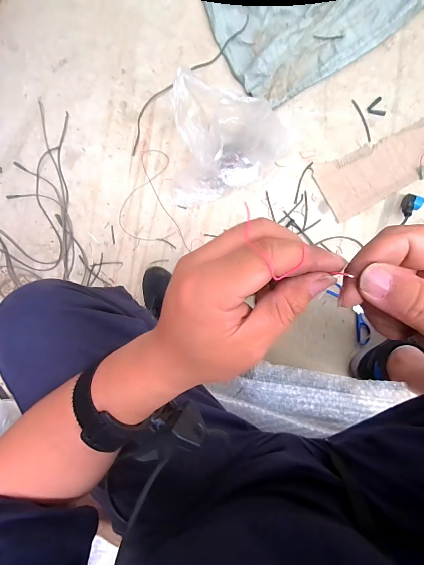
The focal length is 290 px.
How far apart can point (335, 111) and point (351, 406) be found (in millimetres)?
694

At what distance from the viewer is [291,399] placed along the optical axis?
1.652ft

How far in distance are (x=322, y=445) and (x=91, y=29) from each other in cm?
114.7

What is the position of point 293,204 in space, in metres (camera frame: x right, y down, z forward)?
(0.209, -0.200, 0.737)

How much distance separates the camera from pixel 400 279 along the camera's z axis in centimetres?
13.9

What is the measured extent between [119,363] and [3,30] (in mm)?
1186

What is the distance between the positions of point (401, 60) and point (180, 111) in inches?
23.42

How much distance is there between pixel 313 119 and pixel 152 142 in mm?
426

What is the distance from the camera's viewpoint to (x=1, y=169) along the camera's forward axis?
2.782ft

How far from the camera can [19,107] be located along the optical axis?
83.3 centimetres

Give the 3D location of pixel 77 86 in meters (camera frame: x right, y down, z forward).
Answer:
(-0.382, -0.556, 0.819)

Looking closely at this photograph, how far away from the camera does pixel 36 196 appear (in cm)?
82.6

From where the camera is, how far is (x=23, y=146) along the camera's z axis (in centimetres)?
83.0

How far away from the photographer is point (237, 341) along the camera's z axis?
0.505 ft

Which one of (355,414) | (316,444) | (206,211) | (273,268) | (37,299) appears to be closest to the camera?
(273,268)

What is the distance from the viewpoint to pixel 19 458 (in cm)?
22.8

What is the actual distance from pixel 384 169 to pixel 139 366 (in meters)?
0.781

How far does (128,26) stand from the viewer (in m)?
0.810

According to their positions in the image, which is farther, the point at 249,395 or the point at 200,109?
the point at 200,109

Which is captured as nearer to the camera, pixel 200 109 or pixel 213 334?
pixel 213 334

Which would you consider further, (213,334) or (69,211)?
(69,211)

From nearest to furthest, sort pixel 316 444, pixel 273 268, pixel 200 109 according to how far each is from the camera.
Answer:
1. pixel 273 268
2. pixel 316 444
3. pixel 200 109

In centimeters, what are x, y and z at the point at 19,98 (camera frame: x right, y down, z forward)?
(-55.7, -53.2, 83.5)
